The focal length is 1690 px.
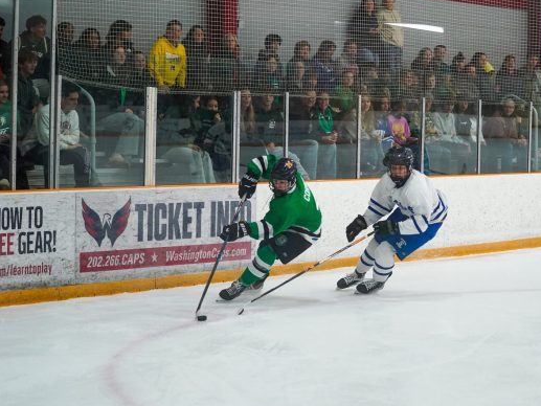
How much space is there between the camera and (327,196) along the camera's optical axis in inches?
534

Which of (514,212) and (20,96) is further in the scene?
(514,212)

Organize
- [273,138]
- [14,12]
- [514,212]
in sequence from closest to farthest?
[14,12]
[273,138]
[514,212]

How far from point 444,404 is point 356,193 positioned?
743cm

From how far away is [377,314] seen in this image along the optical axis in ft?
33.0

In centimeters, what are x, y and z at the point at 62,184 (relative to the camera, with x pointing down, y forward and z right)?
(-12, 1102, -136)

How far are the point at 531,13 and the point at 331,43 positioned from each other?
3632 mm

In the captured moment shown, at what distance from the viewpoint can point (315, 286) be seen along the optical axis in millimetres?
12011

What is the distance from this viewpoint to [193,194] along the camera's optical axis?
12122mm

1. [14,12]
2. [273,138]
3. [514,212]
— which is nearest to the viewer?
[14,12]

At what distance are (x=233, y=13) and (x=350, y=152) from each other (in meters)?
1.99

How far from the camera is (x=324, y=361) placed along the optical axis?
7.82 metres

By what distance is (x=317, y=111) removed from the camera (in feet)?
44.5

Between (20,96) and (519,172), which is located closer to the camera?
(20,96)

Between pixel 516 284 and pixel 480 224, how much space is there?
324cm

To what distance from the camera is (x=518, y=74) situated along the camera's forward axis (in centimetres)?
1637

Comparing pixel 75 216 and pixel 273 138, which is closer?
pixel 75 216

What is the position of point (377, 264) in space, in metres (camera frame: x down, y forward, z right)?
(0.41, 11.24, 0.71)

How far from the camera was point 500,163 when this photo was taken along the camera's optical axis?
634 inches

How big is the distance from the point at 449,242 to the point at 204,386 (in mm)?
8262

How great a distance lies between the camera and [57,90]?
35.8ft

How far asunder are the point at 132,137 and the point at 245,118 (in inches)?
52.8

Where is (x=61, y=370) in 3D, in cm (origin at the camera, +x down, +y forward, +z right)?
(74, 744, -92)
